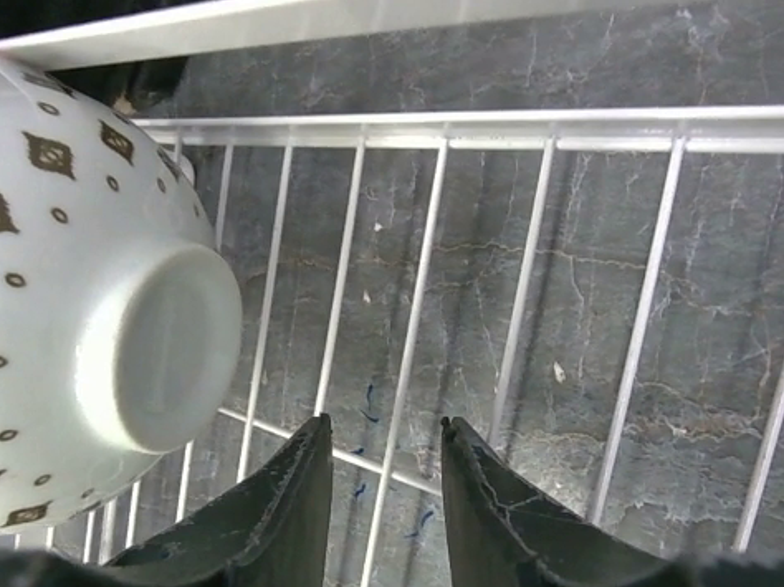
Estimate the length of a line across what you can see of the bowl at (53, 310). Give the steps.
Physical size: about 9.4 cm
Opposite edges: (52, 80), (52, 524)
Size in pixels = 524 - 80 = 444 px
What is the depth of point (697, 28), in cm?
16.1
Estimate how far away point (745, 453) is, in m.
0.16
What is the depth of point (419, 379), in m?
0.21
